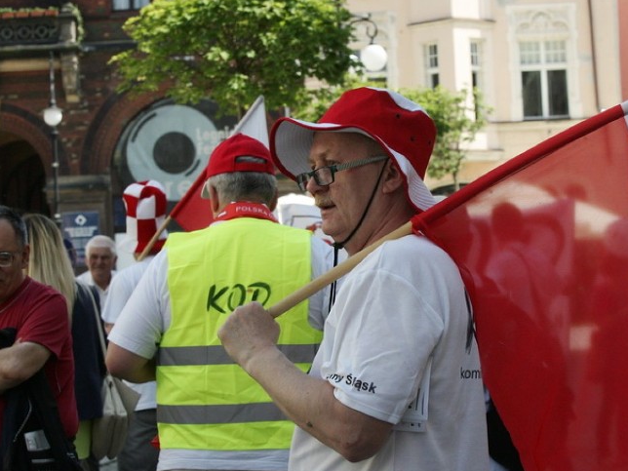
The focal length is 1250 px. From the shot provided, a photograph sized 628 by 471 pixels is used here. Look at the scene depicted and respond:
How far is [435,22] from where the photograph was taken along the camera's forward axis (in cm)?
3156

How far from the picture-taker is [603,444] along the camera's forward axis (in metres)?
2.78

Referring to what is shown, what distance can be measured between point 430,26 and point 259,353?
96.4 feet

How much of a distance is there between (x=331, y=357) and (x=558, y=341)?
20.7 inches

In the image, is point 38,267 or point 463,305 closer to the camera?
point 463,305

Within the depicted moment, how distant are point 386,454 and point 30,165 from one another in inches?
1362

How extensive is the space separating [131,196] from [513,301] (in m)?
5.80

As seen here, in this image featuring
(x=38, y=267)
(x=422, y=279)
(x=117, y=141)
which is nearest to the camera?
(x=422, y=279)

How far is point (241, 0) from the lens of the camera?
22409 mm

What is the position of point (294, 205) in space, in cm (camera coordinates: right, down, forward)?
(-20, -32, 1341)

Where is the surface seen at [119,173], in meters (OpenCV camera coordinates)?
(-4.59, -1.47, 29.54)

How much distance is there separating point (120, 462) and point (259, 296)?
298cm

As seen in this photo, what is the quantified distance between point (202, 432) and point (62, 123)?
85.0 feet

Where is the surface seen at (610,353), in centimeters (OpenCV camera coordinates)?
(67, 27, 279)

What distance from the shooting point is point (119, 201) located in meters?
29.6

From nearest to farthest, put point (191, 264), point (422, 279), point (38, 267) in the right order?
point (422, 279) → point (191, 264) → point (38, 267)

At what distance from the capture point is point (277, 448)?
4.35 meters

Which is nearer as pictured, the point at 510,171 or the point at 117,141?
the point at 510,171

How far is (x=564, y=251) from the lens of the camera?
9.49 feet

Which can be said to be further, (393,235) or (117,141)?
(117,141)

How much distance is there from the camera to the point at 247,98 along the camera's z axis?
22.3 meters

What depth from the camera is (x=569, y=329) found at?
2.87 metres

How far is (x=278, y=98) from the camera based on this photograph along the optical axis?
2241 centimetres
